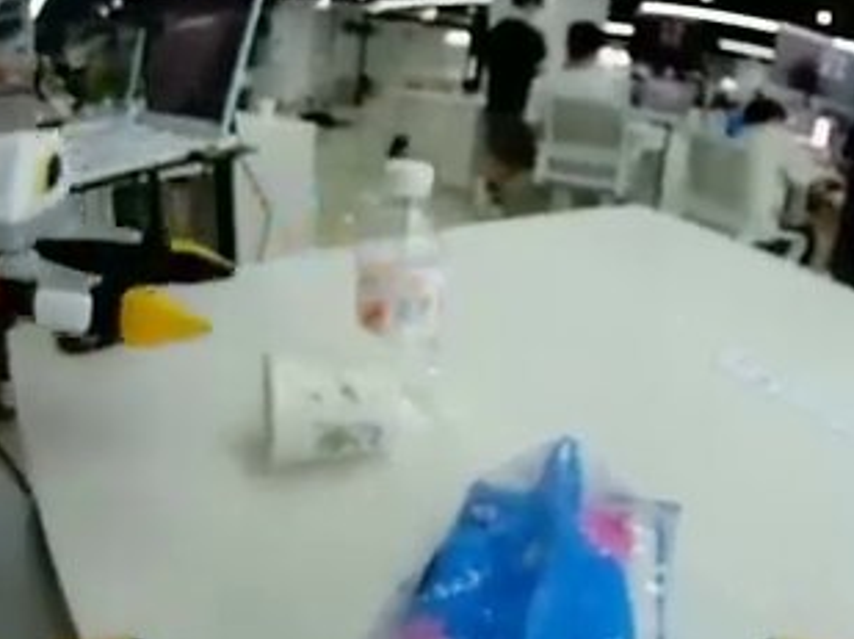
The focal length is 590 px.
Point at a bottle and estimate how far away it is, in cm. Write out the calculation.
Pixel: (399, 258)
Endpoints: (357, 286), (443, 286)
Span in pixels = 443 - 357 = 86 px
Real span: about 5.8 cm
Depth = focal length * real span / span in pixels = 590 * 5.8 / 86 = 39.8 cm
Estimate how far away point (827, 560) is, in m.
0.319
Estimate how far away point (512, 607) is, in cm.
22.5
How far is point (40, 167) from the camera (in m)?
0.254
